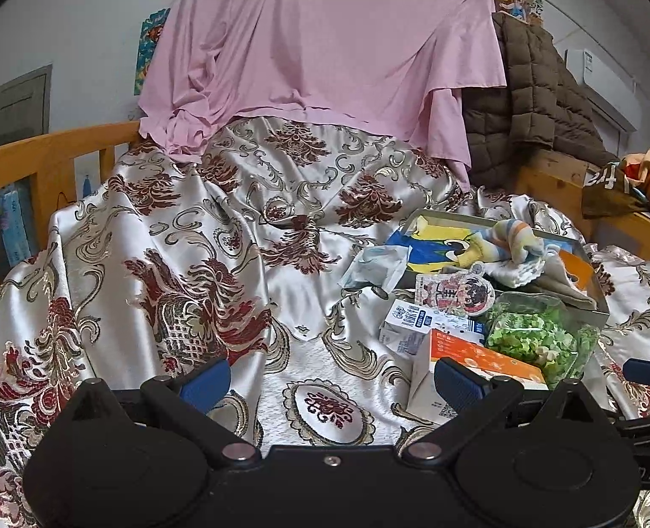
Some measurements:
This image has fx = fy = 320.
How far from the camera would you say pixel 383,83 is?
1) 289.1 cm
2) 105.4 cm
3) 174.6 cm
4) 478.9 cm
2) 105.4 cm
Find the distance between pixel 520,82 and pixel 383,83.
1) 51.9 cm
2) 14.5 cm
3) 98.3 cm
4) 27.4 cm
1) 51.9 cm
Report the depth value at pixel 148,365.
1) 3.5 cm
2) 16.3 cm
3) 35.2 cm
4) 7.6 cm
2) 16.3 cm
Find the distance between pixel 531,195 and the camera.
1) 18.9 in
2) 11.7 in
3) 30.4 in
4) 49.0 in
3) 30.4 in
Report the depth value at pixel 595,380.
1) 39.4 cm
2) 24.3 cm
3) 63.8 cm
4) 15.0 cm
2) 24.3 cm
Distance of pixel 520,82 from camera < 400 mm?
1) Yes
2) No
2) No
